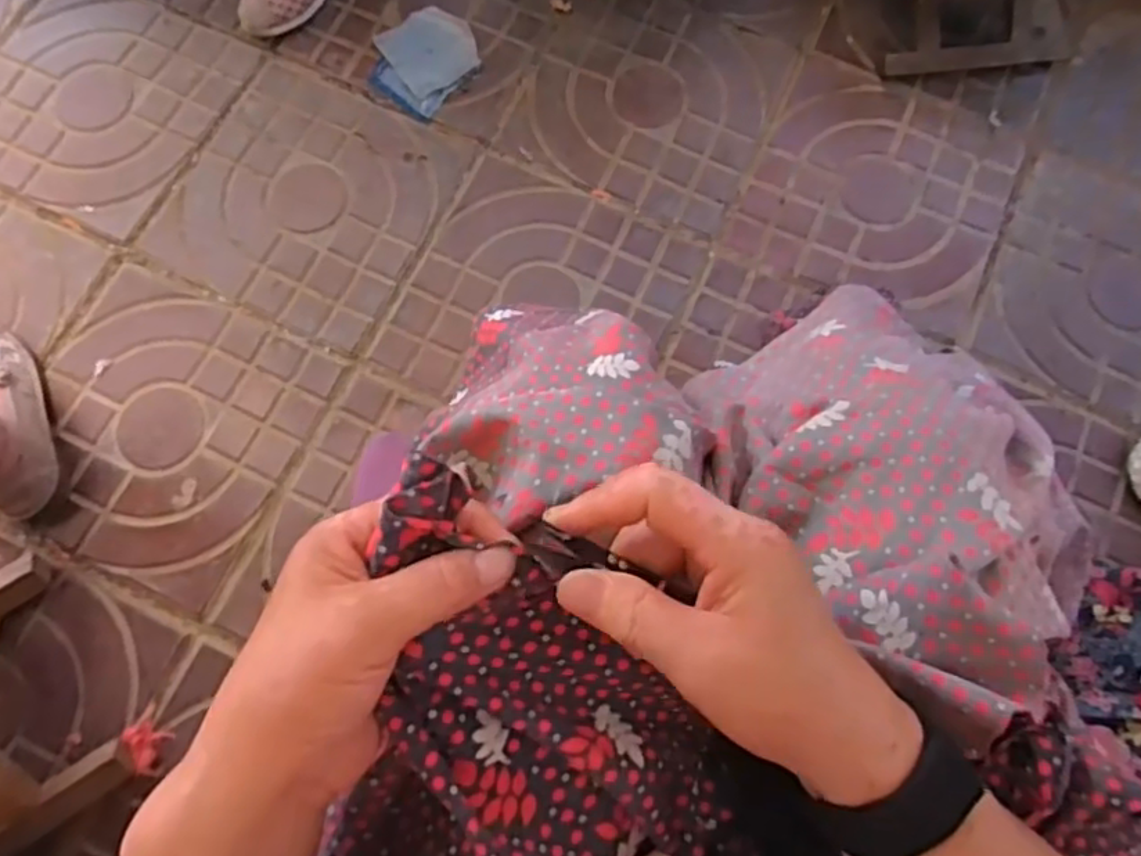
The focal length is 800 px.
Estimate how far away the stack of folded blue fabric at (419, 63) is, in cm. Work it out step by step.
Edge pixels: (459, 17), (386, 95)
Physical size ≈ 13.5 cm
Size in the image = √((459 − 386)² + (95 − 17)²) = 107 px
Depth = focal length × physical size ÷ size in the image = 800 × 13.5 ÷ 107 = 100.9 cm
